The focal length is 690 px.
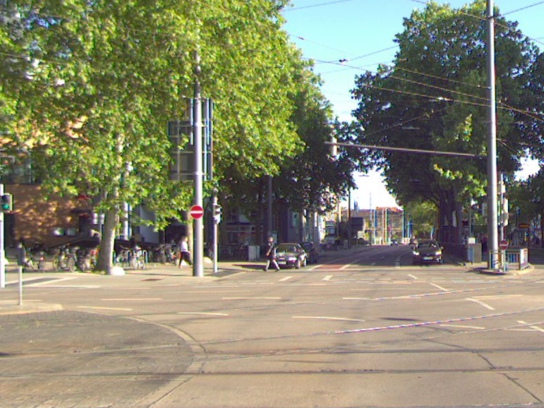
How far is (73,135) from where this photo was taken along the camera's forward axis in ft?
103

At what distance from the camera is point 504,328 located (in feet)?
29.6

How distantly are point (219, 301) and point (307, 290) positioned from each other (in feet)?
8.17

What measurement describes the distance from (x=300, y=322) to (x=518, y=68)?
47637 mm

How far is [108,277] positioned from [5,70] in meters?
14.1

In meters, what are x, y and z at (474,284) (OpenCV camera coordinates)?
(4.49, 1.73, 14.92)

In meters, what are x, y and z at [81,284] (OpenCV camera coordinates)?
(-4.04, 1.69, 16.20)

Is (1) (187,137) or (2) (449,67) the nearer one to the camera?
(1) (187,137)

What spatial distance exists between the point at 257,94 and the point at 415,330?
33375mm

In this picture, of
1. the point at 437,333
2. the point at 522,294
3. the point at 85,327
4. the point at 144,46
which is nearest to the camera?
the point at 437,333

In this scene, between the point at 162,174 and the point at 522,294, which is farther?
the point at 162,174

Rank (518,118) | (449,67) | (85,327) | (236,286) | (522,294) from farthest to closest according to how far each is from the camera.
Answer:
(518,118) → (449,67) → (236,286) → (522,294) → (85,327)

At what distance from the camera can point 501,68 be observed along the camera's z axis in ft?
171

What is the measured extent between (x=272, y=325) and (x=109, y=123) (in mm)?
25989

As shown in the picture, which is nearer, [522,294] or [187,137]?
[522,294]

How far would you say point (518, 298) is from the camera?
12.4m

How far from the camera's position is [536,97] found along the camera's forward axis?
191 feet

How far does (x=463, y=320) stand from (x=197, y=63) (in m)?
27.3

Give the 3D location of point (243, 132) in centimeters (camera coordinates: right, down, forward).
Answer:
(-160, -434, 4555)

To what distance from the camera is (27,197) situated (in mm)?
73312

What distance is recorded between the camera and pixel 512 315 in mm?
10164

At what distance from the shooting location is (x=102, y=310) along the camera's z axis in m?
11.5

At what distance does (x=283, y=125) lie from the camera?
43.1 meters
